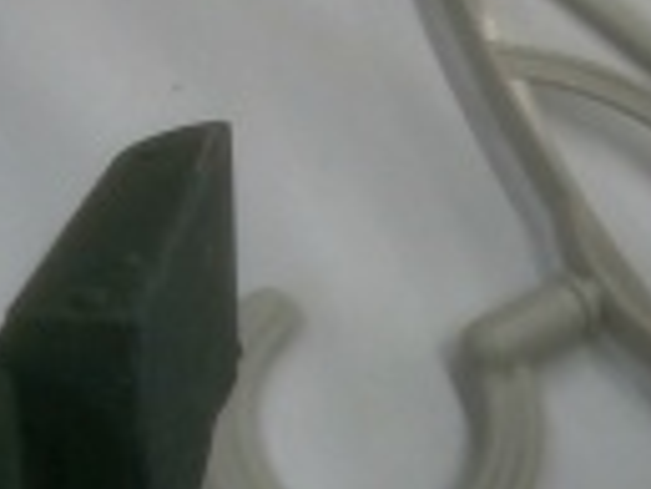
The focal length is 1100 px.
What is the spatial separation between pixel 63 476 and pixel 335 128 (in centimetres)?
17.4

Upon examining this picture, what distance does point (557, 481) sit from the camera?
0.701ft

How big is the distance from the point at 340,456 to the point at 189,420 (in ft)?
0.419

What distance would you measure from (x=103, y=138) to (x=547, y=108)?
0.334 feet

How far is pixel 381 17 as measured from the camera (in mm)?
259

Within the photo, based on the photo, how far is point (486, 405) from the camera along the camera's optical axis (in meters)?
0.218

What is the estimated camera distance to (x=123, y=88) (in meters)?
0.239

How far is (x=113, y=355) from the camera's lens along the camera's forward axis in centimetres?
7.2

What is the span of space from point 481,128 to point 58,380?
0.613ft

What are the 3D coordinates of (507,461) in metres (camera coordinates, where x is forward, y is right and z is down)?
(0.212, 0.035, 0.041)

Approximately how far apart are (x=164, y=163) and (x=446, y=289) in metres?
0.141

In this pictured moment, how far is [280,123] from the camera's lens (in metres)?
0.241

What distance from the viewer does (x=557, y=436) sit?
218 millimetres

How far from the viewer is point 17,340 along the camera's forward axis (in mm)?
73

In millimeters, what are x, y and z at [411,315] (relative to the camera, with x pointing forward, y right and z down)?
(225, 18, 14)

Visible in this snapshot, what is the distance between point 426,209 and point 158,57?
0.068 m

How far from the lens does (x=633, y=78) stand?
263 mm

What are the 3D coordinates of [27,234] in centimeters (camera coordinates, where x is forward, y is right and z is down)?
(22.0, -5.8, -0.3)
